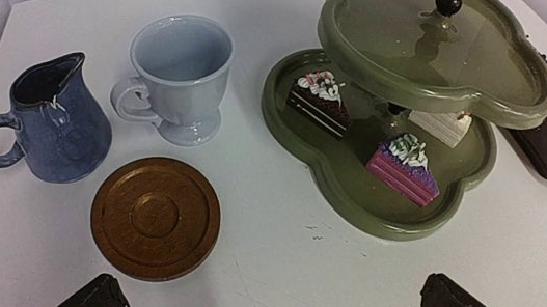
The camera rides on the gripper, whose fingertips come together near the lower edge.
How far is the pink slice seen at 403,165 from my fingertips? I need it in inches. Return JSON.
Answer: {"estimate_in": 9.4}
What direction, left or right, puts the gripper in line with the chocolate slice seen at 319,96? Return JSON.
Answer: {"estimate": "right"}
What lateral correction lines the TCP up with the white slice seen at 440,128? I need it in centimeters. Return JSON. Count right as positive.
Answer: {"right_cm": 17.8}
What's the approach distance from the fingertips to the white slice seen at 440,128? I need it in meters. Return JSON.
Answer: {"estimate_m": 0.253}
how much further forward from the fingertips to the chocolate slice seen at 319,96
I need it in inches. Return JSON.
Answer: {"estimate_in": 10.3}
